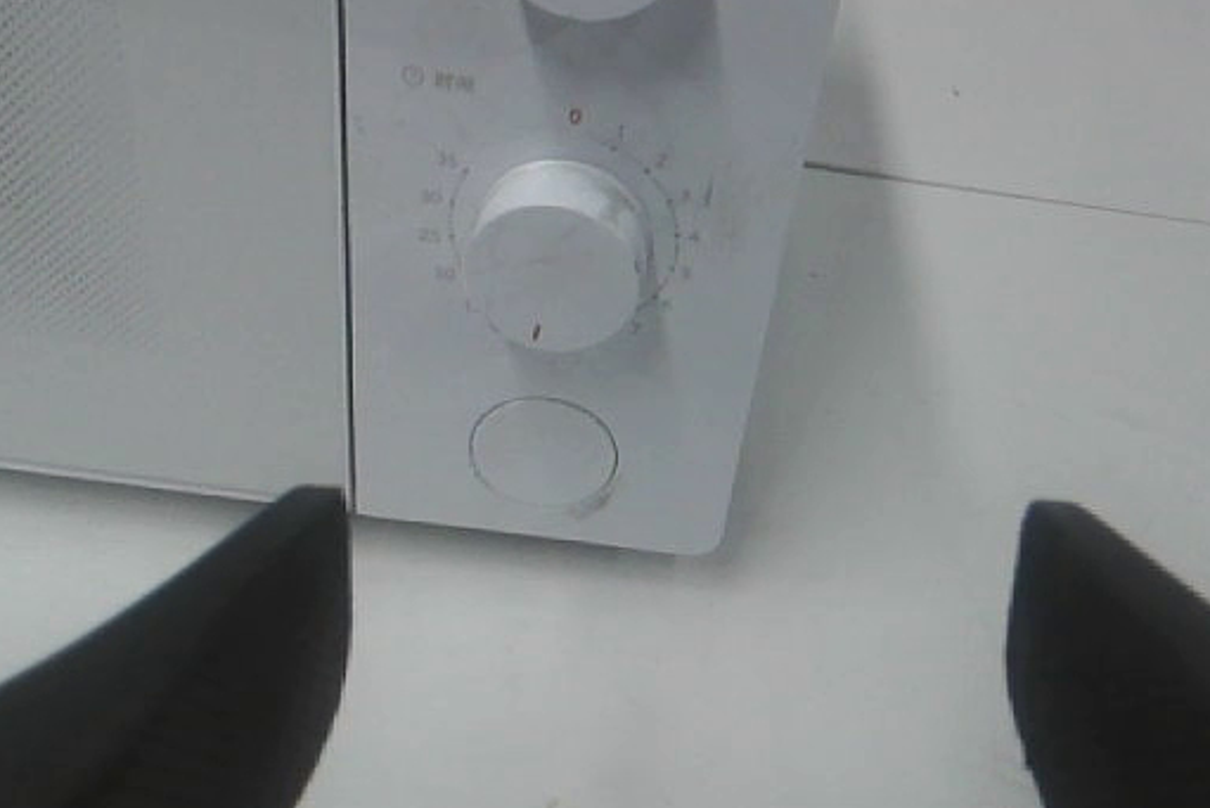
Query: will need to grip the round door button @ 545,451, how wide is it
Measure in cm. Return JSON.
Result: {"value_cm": 3.4}
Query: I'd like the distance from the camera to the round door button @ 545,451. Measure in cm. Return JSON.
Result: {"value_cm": 28.0}
